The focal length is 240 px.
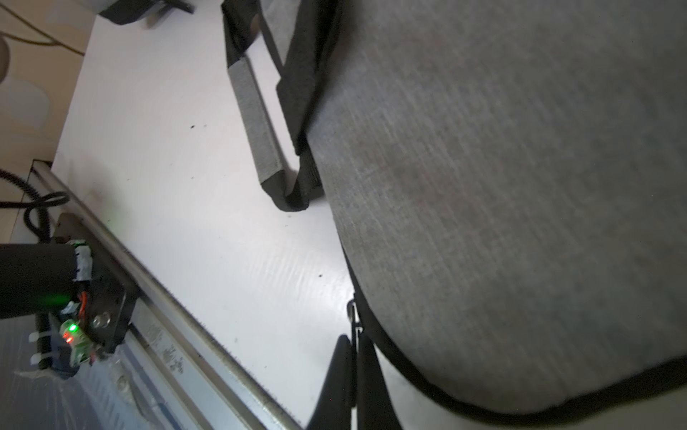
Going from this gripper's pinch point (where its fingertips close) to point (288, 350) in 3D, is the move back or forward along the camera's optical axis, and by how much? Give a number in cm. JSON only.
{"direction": "forward", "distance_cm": 5.6}

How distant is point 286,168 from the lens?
0.168 meters

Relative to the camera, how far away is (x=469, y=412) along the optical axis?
0.099m

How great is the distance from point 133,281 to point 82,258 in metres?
0.073

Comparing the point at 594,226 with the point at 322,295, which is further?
the point at 322,295

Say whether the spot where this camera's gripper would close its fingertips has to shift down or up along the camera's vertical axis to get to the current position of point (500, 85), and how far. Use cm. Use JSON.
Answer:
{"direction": "up", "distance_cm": 8.9}

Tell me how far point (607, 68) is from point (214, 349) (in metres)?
0.245

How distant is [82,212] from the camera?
303mm

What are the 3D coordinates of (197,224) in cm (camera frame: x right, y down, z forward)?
(-12.5, 0.9, 20.4)

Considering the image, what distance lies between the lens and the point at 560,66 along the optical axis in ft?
0.237

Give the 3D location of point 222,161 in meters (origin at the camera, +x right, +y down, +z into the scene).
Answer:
(-0.102, -0.040, 0.200)

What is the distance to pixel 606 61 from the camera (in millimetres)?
69

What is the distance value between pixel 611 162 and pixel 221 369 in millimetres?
229

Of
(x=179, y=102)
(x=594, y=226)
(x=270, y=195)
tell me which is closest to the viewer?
(x=594, y=226)

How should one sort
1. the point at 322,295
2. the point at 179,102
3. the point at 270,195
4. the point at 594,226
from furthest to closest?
the point at 179,102 → the point at 270,195 → the point at 322,295 → the point at 594,226

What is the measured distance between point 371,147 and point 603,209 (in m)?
0.072

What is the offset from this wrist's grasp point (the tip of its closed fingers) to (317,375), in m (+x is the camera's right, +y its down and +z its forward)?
(-0.017, 0.038, 0.046)

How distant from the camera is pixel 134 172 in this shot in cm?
26.2

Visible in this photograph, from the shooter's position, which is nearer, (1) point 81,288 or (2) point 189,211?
(2) point 189,211

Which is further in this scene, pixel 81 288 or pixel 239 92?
pixel 81 288

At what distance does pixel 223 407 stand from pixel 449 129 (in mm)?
213

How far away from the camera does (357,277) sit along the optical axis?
4.48 inches

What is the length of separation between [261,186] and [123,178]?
212 millimetres

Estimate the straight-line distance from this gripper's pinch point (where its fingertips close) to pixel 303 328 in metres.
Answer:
0.062

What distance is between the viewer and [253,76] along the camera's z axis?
0.636 ft

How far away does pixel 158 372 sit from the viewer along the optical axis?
0.204 metres

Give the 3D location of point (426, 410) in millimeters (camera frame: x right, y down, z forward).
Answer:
(37, 84, 109)
